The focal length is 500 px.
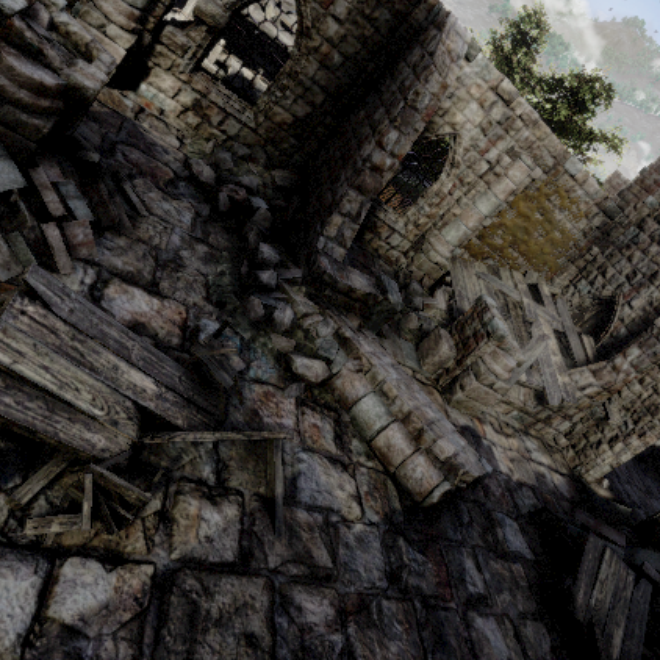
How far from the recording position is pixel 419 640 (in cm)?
689

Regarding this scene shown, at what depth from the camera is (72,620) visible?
4.75m

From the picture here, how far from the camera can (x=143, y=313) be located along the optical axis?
24.3 ft

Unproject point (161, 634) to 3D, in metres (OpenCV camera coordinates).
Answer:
(-1.46, 2.69, 5.09)

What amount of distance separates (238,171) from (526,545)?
393 inches

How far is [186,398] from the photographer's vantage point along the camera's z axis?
6.67m

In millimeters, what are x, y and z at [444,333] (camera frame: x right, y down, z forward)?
(2789, 55, 11811)

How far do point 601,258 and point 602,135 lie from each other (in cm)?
849

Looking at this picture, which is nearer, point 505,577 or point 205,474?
point 205,474

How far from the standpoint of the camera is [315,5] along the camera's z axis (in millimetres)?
10558

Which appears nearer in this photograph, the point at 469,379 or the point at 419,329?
the point at 469,379

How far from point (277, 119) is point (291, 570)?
1007 cm

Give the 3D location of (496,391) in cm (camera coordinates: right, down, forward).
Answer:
(391, 140, 1148)

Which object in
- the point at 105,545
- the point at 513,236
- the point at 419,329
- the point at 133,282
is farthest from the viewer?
the point at 513,236

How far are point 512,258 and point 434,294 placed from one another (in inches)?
155

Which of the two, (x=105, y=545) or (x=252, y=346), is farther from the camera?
(x=252, y=346)

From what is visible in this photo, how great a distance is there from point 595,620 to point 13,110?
11.5 meters

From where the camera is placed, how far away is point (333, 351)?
9001mm

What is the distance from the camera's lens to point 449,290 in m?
14.7

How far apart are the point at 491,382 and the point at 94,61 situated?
31.2ft

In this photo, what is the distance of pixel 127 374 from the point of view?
5924 mm

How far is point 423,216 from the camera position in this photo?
1463cm

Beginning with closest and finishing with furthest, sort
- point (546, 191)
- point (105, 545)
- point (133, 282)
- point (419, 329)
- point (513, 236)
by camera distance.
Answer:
point (105, 545) < point (133, 282) < point (419, 329) < point (546, 191) < point (513, 236)
